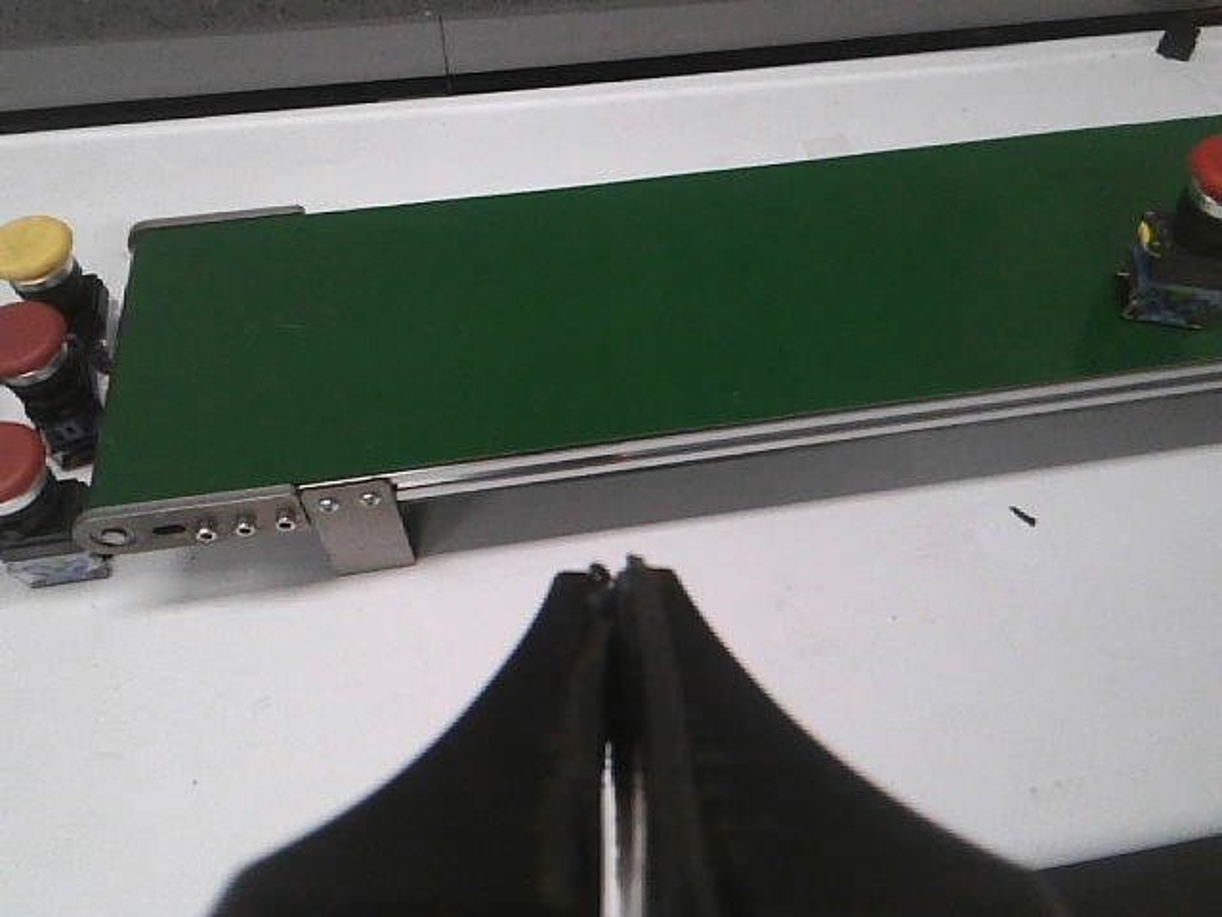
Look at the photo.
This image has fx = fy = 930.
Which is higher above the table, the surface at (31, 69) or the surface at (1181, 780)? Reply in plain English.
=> It's the surface at (31, 69).
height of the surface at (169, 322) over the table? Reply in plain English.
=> It's 0.069 metres up.
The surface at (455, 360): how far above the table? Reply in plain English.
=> It's 0.069 metres up.
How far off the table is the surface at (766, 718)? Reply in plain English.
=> It's 0.289 metres up.
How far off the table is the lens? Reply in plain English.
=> The camera is at 0.372 metres.
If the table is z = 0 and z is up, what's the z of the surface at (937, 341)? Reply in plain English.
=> Its height is 0.070 metres.
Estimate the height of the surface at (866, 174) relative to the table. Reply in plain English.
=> It's 0.069 metres up.
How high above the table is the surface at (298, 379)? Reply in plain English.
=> It's 0.069 metres up.
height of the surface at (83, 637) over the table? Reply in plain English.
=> Its height is 0.000 metres.
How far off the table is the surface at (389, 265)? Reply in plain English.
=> Its height is 0.068 metres.
